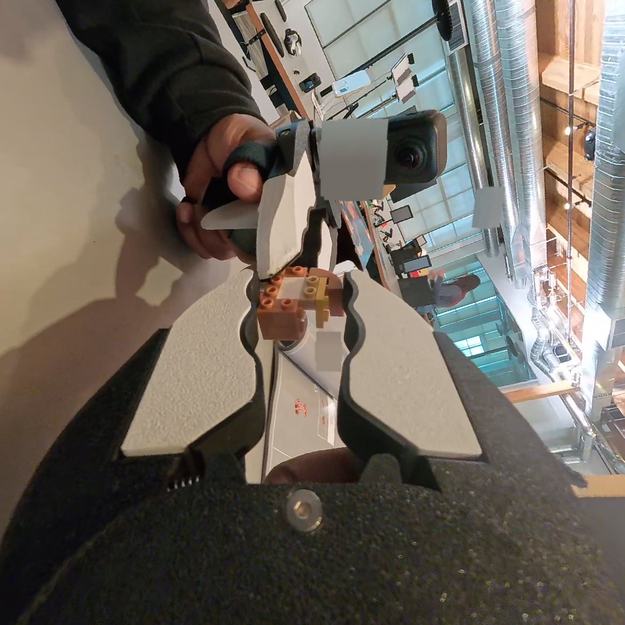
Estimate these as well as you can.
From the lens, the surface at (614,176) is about 2.57 metres away.
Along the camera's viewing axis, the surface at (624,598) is 0.38 metres out.
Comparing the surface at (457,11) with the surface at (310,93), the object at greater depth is the surface at (457,11).
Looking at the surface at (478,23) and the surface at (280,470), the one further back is the surface at (478,23).
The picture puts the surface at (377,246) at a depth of 2.84 metres.
